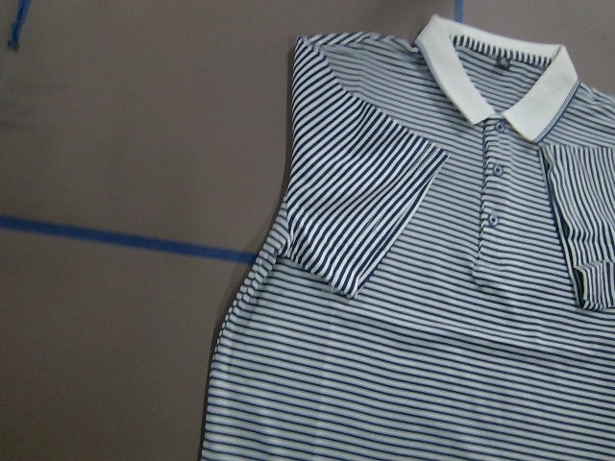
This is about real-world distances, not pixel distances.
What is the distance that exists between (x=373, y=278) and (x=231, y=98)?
7.10 inches

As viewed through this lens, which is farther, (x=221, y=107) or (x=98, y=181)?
(x=221, y=107)

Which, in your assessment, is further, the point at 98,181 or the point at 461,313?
the point at 461,313

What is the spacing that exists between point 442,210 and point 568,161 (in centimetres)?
14.6

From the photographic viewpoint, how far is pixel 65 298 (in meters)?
0.300

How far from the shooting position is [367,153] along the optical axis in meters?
0.377

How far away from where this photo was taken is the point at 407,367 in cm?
35.3

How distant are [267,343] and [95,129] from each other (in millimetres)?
198

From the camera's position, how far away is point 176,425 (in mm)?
302

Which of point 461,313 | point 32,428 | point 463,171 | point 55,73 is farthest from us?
point 463,171

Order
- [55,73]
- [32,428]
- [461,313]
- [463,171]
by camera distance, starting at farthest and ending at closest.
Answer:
[463,171] > [461,313] > [55,73] > [32,428]

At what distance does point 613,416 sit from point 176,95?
0.458 metres

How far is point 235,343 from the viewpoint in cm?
32.0

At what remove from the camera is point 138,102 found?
1.087 feet

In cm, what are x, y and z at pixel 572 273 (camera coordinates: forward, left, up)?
(40.2, -23.8, -3.6)

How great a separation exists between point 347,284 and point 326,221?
0.172 ft

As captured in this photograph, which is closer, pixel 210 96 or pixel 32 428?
pixel 32 428

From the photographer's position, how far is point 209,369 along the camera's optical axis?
317 millimetres

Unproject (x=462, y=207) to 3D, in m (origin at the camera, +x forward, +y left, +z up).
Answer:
(0.389, -0.135, 0.022)

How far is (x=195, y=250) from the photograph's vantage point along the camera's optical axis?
325 millimetres

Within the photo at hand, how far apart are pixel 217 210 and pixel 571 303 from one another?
1.045ft

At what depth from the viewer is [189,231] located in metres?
0.325

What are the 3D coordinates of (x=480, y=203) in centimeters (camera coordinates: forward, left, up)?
(39.4, -15.3, 2.7)
